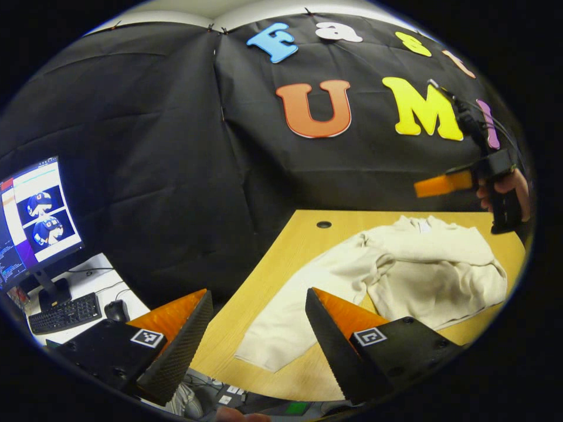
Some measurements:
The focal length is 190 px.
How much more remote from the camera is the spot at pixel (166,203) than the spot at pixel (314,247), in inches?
3.9 in
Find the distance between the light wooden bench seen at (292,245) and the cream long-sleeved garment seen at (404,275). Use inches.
12.3 in
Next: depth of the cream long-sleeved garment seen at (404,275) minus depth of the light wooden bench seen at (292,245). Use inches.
-8.5 in
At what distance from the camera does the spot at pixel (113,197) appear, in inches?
17.4 in
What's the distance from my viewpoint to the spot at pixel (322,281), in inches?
14.0 in
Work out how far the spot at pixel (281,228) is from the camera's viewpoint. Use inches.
36.1 in
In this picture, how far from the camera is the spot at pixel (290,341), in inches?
8.8 in
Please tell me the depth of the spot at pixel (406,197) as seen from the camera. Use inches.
25.6 in
